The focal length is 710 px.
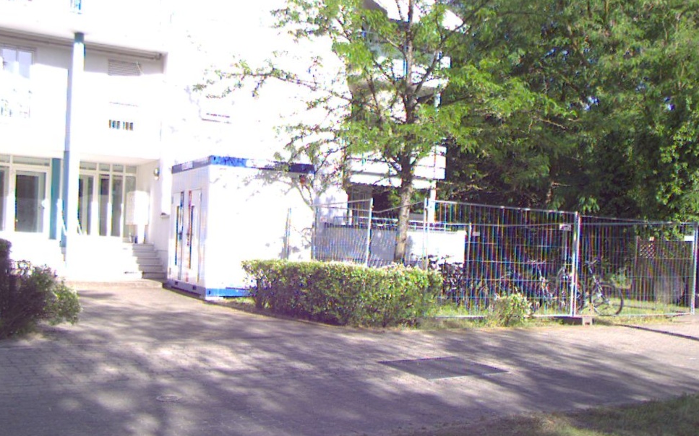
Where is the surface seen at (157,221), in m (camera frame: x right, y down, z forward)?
(-5.40, 0.07, 19.55)

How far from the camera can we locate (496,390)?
7122 millimetres

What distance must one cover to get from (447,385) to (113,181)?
20520 mm

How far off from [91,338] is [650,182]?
19.6m

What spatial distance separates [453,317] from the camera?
1214 cm

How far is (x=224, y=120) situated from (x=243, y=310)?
994 cm

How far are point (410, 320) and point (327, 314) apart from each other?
4.47ft

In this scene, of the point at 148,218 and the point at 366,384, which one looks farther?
the point at 148,218

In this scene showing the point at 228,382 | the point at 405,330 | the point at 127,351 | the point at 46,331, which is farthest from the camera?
the point at 405,330

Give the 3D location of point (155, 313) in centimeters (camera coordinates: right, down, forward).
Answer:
(-294, 138, 1045)

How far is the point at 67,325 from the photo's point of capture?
28.0 ft

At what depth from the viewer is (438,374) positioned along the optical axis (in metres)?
7.47

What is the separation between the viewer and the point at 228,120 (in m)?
20.7

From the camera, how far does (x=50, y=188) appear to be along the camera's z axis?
2063cm

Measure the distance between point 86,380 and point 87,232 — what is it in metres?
16.4

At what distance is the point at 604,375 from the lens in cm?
820

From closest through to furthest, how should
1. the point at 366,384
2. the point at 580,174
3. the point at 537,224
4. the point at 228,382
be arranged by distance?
the point at 228,382
the point at 366,384
the point at 580,174
the point at 537,224

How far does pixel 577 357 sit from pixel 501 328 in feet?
7.10

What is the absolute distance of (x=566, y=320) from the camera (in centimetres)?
1301

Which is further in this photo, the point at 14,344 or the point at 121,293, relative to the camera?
the point at 121,293

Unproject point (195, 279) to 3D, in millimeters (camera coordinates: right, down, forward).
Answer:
(-3355, 1277, 15108)

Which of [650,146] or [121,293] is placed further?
[650,146]

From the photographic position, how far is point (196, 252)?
15.1 meters
